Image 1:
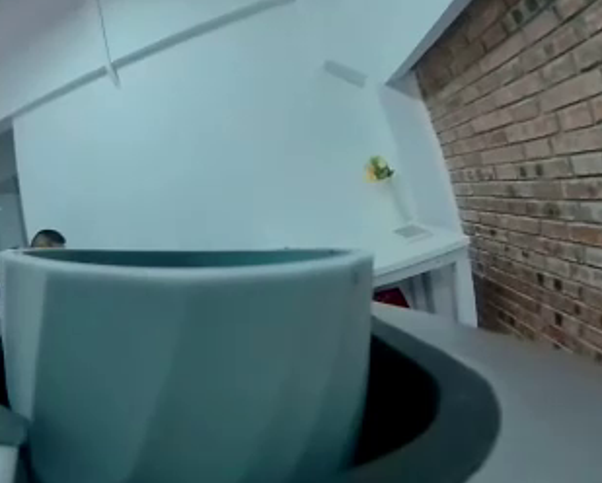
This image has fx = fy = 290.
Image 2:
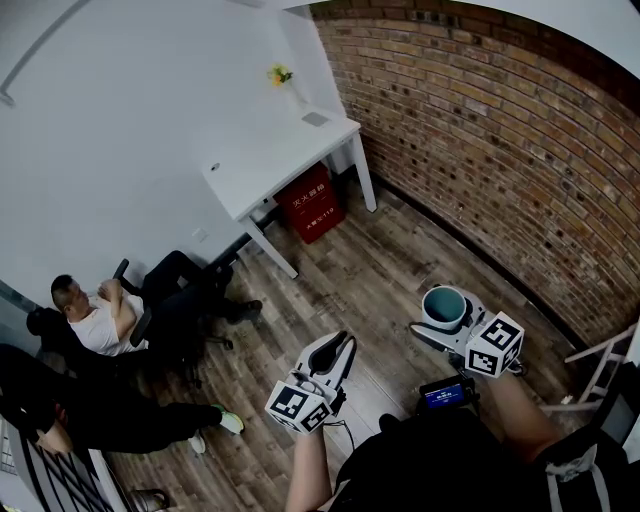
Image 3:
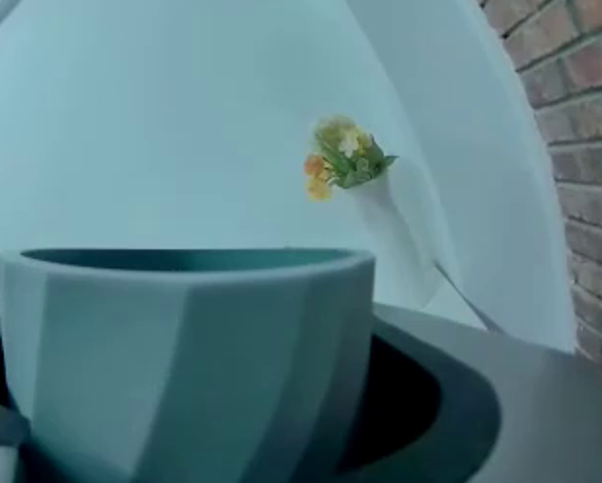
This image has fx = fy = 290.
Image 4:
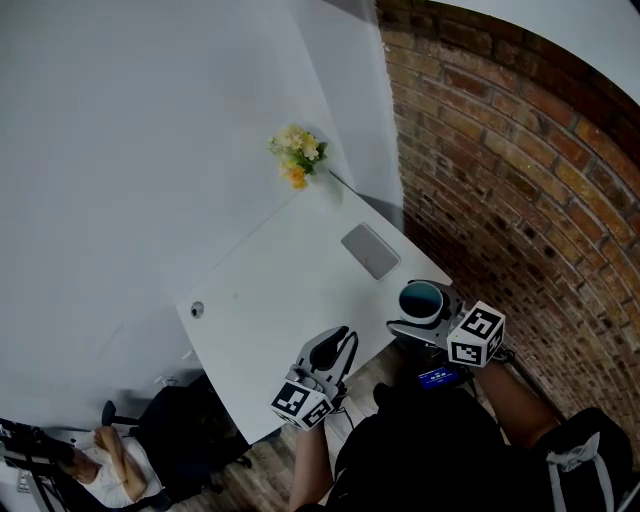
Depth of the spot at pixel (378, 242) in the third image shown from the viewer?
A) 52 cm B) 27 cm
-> A) 52 cm
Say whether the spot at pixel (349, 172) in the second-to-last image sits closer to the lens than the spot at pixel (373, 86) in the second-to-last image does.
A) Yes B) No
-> A) Yes
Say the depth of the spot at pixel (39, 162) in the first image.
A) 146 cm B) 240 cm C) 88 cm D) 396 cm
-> A) 146 cm
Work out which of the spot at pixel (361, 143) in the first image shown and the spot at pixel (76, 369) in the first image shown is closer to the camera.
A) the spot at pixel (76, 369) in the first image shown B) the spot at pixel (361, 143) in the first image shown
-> A) the spot at pixel (76, 369) in the first image shown
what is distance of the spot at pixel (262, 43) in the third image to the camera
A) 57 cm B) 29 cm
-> A) 57 cm
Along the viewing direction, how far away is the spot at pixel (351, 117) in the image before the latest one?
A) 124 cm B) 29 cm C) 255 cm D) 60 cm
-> D) 60 cm
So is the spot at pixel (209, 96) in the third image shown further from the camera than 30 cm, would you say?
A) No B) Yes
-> B) Yes
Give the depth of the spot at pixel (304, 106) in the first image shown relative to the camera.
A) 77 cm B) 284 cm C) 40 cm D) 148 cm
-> D) 148 cm
